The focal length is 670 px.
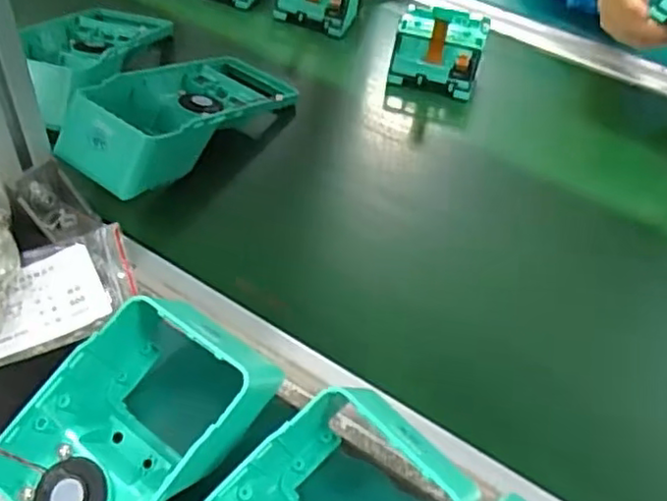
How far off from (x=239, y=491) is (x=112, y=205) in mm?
234

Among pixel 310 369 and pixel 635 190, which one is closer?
pixel 310 369

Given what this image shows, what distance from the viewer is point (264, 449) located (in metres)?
0.296

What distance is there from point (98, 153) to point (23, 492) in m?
0.231

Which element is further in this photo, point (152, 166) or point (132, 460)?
point (152, 166)

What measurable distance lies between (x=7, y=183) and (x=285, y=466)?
0.805 feet

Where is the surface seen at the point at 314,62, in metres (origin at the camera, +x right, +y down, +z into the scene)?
(-0.017, -0.170, 0.606)

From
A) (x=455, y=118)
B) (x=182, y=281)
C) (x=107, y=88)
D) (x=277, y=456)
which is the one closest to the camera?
(x=277, y=456)

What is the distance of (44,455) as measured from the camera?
312 millimetres

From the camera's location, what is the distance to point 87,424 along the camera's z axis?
1.072 ft

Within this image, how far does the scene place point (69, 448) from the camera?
0.313 meters

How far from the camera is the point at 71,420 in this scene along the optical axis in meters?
0.321

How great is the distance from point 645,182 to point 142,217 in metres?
0.389

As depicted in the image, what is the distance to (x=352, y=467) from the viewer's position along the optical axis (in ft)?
1.104

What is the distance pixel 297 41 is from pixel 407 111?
0.400 feet

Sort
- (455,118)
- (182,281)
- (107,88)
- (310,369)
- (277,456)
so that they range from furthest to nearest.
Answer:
(455,118)
(107,88)
(182,281)
(310,369)
(277,456)

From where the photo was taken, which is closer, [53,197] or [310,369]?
[310,369]

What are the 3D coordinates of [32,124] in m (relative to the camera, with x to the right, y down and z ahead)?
(-0.187, -0.079, 0.406)

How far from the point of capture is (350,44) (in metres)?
0.638

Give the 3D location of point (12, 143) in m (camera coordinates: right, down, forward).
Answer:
(-0.197, -0.065, 0.398)

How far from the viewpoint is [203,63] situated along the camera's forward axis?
554mm

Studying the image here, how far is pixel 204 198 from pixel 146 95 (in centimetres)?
9.3

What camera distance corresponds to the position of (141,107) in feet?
1.658
